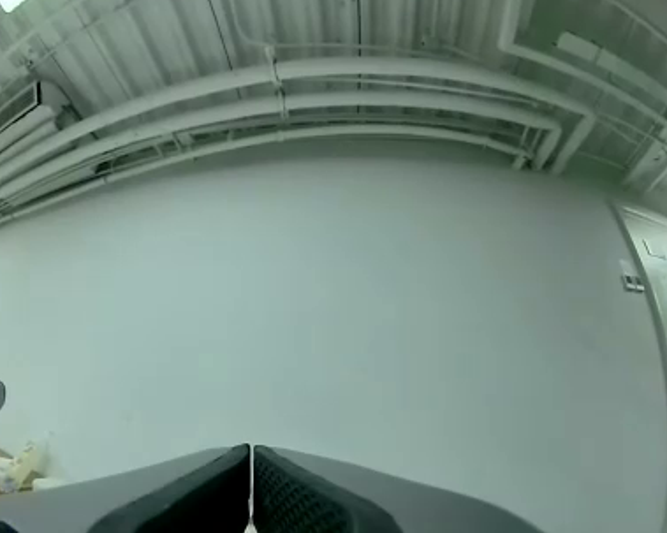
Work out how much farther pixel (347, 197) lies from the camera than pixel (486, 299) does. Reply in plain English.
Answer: Around 10.8 inches deeper.
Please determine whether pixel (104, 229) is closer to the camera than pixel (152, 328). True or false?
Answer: false
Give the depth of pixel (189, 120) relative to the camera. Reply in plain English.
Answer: I'd say 49.3 inches.
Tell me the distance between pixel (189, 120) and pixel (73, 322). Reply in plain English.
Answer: Straight line: 50.7 inches.
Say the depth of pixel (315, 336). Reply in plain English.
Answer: About 38.6 inches from the camera.
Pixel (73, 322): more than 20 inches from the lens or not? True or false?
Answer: true
